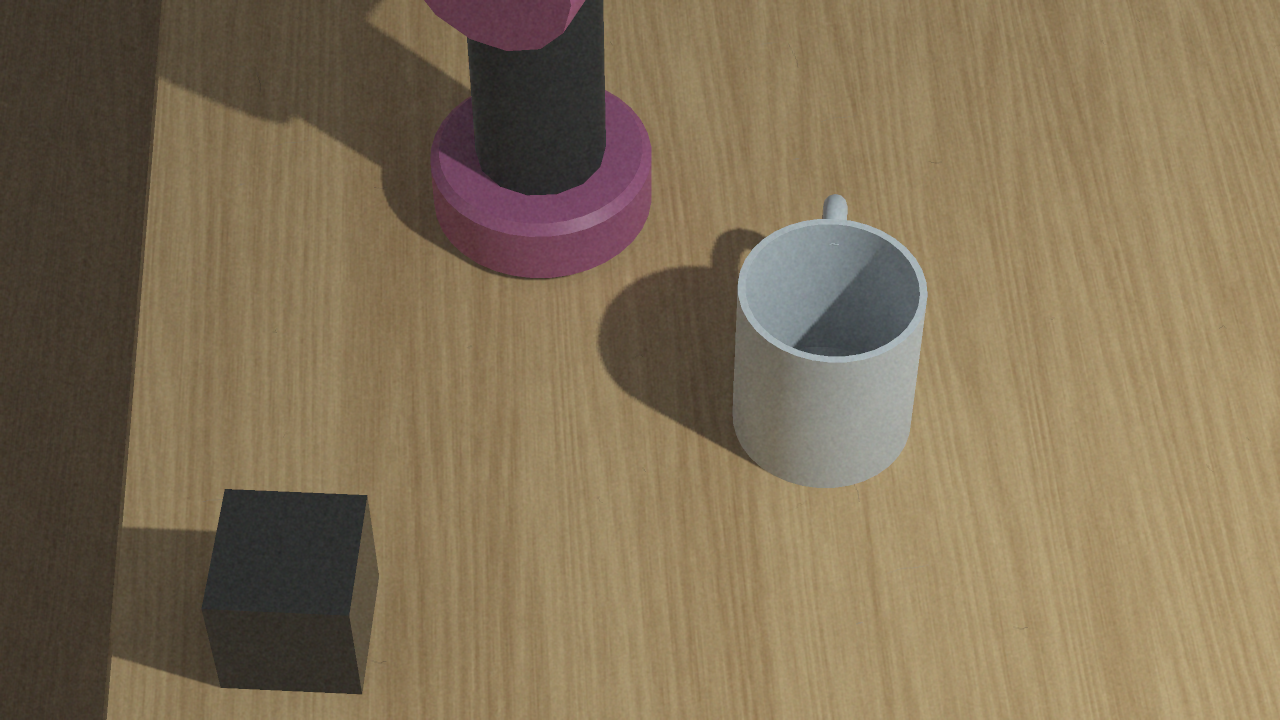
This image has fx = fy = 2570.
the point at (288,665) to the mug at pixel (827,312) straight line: 0.27 meters
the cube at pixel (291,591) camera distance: 0.96 meters
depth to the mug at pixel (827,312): 1.08 meters
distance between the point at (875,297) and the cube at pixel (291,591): 0.27 meters
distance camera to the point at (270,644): 0.97 meters
